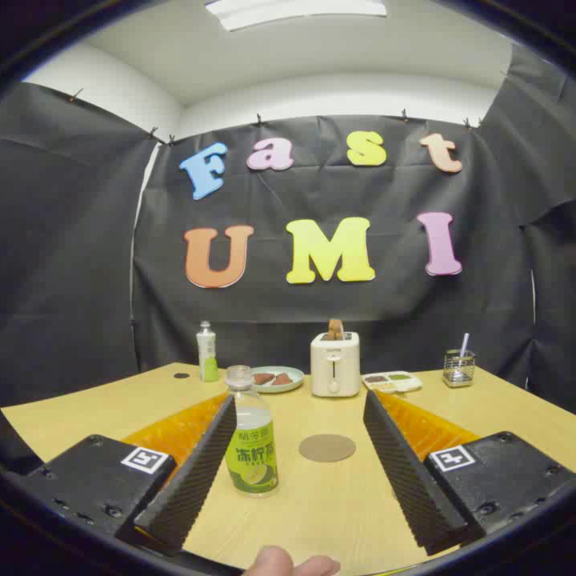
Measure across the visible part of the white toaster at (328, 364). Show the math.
Physical size ≈ 11.9 cm
Edges: (311, 365), (359, 364)
Size in pixels = √((359 - 311)² + (365 - 364)²) = 48 px
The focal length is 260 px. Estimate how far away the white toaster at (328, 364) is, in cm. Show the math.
Depth = focal length × physical size / size in pixels = 260 × 11.9 / 48 = 64.5 cm
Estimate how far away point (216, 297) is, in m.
0.971
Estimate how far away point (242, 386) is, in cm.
22.8
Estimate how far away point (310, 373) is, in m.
0.899
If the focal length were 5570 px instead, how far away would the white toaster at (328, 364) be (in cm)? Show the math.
Depth = focal length × physical size / size in pixels = 5570 × 11.9 / 48 = 1380.9 cm
